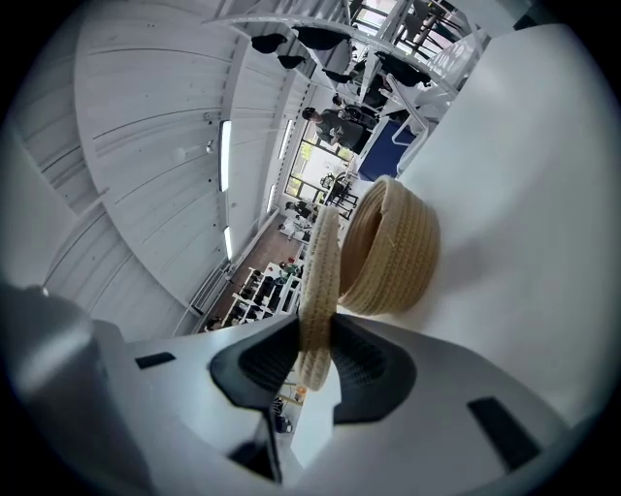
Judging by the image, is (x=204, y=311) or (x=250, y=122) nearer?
(x=250, y=122)

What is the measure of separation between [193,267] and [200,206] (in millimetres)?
1512

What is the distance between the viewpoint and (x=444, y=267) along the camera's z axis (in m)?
0.13

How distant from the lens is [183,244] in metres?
2.33

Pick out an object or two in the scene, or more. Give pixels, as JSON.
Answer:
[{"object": "open box", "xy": [399, 254]}, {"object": "lid", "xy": [322, 271]}]

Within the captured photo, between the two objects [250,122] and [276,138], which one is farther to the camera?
[276,138]

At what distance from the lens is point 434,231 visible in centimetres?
15.7

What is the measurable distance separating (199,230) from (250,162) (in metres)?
2.15

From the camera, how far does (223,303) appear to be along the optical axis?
151.09 inches

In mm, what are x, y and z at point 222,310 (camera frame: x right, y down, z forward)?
(-2701, 1896, 3729)

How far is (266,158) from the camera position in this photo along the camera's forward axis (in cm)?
387.6

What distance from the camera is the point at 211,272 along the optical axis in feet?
12.27

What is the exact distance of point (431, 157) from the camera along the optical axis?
0.22m

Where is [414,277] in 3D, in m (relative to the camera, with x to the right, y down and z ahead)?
(0.116, 0.037, 0.151)

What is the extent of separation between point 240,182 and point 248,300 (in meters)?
3.22

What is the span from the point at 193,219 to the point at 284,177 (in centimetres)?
326.5

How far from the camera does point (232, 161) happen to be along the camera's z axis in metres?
2.67

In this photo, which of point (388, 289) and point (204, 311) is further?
point (204, 311)
